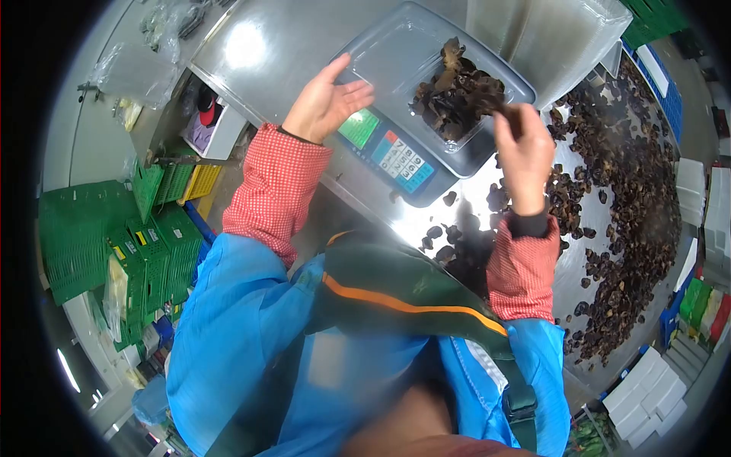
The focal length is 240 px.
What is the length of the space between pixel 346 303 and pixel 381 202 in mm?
332

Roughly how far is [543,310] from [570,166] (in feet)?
1.318

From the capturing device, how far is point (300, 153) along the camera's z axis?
0.239m

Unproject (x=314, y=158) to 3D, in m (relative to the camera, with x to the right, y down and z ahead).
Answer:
(-0.091, -0.081, 0.259)

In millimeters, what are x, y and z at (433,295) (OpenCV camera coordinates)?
(47, 76, 251)

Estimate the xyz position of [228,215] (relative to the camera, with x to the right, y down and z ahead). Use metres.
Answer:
(-0.218, -0.015, 0.260)

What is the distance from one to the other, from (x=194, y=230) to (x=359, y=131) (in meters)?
1.415

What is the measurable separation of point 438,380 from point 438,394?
0.014m

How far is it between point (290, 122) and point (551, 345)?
43.6 centimetres

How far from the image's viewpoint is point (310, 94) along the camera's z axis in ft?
0.773

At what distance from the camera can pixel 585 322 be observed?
50.2 centimetres

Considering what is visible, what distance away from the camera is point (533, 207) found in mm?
246

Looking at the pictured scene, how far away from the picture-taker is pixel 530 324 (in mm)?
263

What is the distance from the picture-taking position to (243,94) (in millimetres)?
465

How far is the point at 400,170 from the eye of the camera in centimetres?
43.8

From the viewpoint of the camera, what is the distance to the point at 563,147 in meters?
0.443

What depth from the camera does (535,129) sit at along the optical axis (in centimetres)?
20.6
